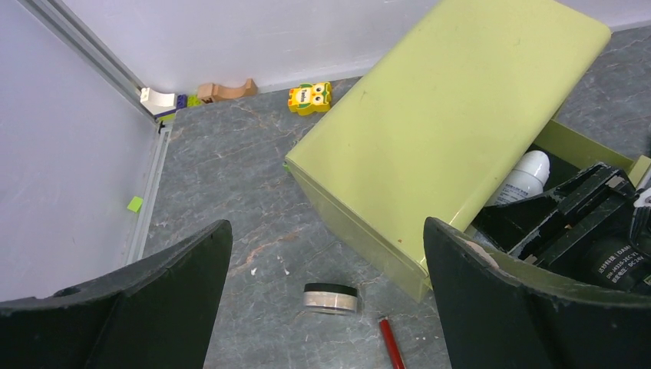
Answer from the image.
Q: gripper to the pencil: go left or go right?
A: right
